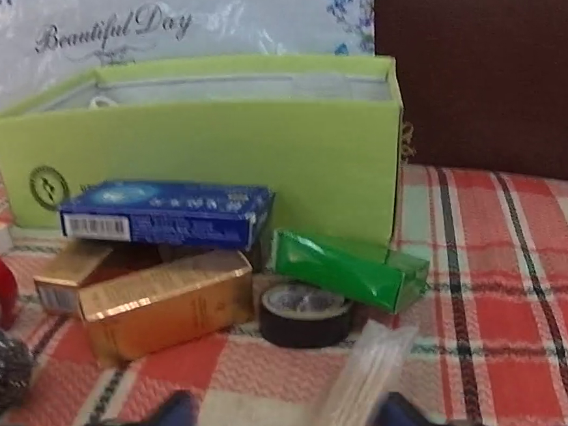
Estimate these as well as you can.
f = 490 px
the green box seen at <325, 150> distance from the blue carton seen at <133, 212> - 10.6 centimetres.
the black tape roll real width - 3.0 centimetres.
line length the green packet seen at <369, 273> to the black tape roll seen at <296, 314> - 3.7 centimetres.
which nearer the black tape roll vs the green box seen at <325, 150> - The black tape roll.
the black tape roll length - 4.2 centimetres.
